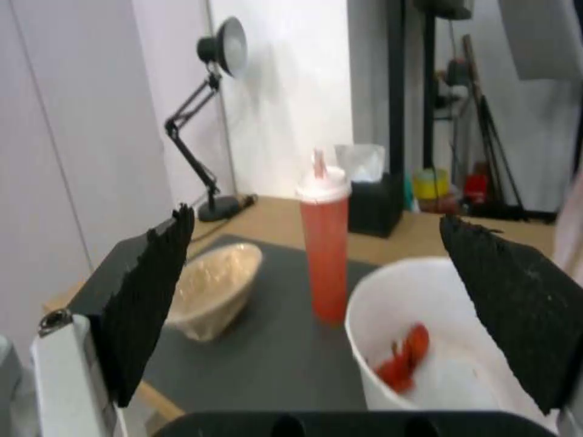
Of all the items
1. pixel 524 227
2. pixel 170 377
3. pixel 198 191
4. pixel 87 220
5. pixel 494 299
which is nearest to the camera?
pixel 494 299

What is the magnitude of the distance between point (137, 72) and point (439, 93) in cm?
170.5

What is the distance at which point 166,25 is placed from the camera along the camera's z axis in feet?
3.782

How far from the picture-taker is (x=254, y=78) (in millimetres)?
1026

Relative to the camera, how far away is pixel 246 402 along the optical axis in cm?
40.9

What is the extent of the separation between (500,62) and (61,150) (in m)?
2.894

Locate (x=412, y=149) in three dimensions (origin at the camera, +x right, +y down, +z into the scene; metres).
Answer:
(0.537, -0.231, 1.313)

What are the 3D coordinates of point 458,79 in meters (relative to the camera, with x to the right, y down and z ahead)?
(1.206, -0.752, 2.112)

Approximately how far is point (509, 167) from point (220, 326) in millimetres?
2820

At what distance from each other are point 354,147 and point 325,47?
10.35 inches

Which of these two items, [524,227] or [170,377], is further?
[524,227]

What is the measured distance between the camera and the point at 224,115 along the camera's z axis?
113.6cm

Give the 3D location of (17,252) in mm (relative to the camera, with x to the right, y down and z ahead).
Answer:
(-894, 85, 956)

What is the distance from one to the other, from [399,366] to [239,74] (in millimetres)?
749

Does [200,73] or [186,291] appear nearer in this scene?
[186,291]

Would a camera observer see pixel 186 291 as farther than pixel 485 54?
No

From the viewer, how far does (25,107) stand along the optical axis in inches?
37.68

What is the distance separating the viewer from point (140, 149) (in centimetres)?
127.7

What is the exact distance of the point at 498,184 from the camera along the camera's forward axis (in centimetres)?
233.9

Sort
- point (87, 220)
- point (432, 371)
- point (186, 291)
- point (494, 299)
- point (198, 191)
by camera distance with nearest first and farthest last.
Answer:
point (494, 299) → point (432, 371) → point (186, 291) → point (87, 220) → point (198, 191)

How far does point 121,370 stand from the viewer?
0.075 metres

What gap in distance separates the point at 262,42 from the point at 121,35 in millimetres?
645

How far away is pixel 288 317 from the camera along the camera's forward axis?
538mm
